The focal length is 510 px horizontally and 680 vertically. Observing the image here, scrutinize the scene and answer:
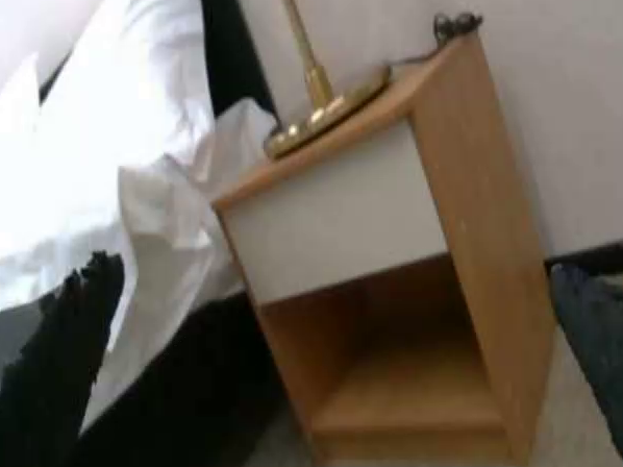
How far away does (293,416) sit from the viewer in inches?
45.26

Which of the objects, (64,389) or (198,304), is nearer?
(64,389)

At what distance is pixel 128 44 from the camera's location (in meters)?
1.10

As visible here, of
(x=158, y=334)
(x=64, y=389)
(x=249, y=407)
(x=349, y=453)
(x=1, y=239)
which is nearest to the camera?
(x=64, y=389)

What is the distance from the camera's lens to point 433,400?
0.83m

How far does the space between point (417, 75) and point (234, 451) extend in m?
0.77

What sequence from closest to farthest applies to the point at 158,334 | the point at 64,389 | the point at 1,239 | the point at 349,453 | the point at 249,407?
the point at 64,389 < the point at 1,239 < the point at 158,334 < the point at 349,453 < the point at 249,407

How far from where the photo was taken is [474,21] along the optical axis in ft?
2.72

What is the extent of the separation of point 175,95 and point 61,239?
451 mm

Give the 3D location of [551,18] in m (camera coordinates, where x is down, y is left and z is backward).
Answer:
(-0.268, -0.400, -0.878)

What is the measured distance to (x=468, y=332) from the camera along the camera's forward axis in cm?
93.3

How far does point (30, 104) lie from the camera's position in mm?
1415

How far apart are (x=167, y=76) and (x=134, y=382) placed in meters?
0.49

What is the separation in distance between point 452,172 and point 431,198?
0.196 ft

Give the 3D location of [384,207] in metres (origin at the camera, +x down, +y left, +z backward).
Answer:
(-0.025, -0.100, -0.701)

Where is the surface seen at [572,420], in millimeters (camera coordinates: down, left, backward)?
(208, -385, -750)

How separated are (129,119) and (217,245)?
36.7 cm

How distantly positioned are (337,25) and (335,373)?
0.54 m

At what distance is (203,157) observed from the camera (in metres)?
0.98

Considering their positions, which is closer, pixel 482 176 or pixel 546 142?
pixel 482 176

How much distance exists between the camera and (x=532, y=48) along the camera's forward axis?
35.74 inches

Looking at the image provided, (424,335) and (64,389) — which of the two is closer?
(64,389)

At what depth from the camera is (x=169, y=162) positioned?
937 millimetres
